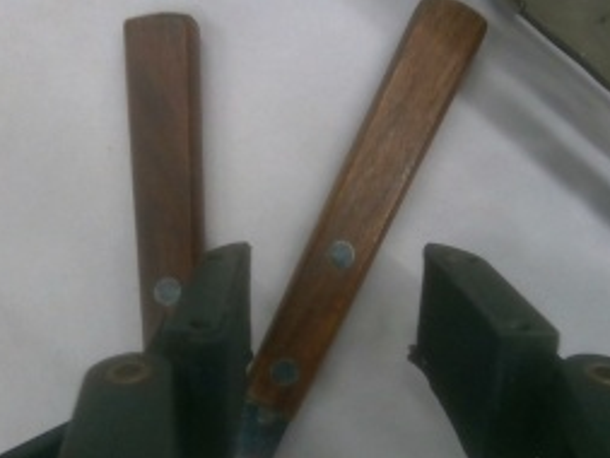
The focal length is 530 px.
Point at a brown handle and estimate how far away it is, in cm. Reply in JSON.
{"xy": [440, 42], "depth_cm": 11.3}
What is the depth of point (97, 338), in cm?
12.5
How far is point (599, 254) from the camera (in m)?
0.122
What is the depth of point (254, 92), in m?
0.124
